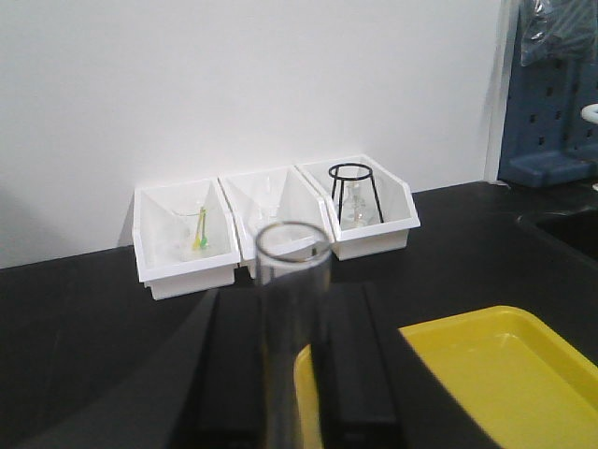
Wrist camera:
**Question:** Looking at this photo, what's the depth of the surface at [495, 257]? No need to be exact.
**Answer:** Its depth is about 79 centimetres.

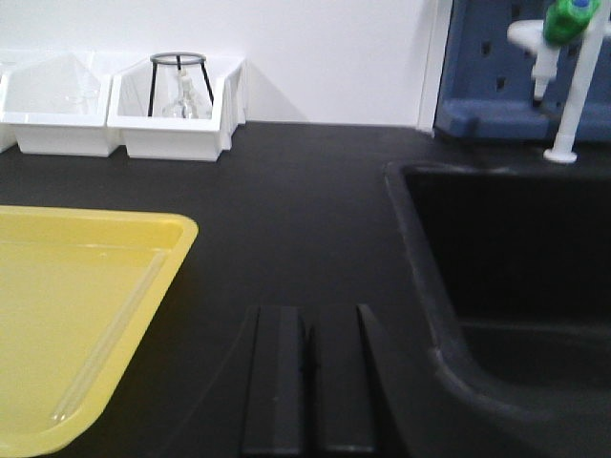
**Question:** Looking at this photo, what's the depth of the surface at [386, 120]? No need to be exact.
**Answer:** Its depth is about 85 centimetres.

